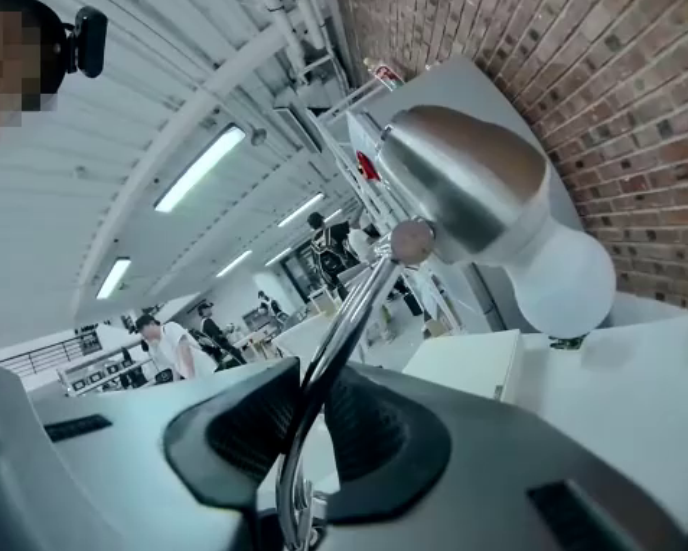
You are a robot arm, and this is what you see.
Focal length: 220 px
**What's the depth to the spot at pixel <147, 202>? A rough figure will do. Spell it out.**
One hundred ninety-two centimetres.

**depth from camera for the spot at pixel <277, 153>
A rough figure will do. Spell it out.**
Two hundred eighty-three centimetres.

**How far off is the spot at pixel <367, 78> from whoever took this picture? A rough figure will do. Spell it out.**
One hundred fifty-five centimetres.

